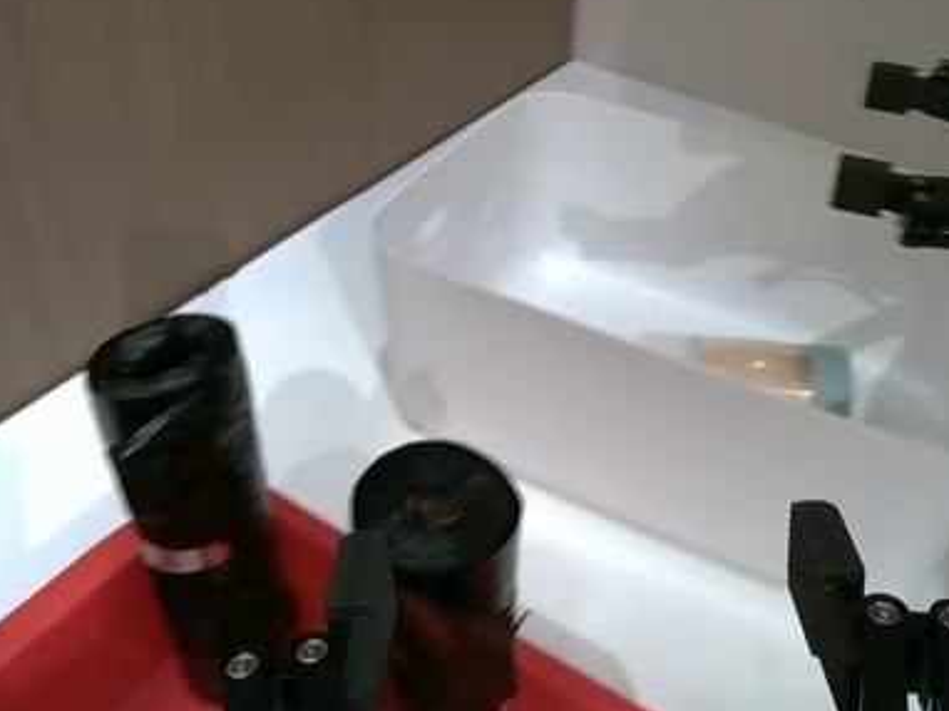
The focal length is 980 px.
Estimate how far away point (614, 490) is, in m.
0.454
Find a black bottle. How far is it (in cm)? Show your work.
Pixel: (167, 379)
Edge pixels: (134, 521), (267, 488)
Apparent span = √((267 − 134)² + (521 − 488)²) = 137 px
True span ≈ 4.4 cm
Distance = focal length × true span / apparent span = 980 × 4.4 / 137 = 31.5 cm
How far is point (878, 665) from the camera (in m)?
0.153
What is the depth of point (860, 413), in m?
0.544
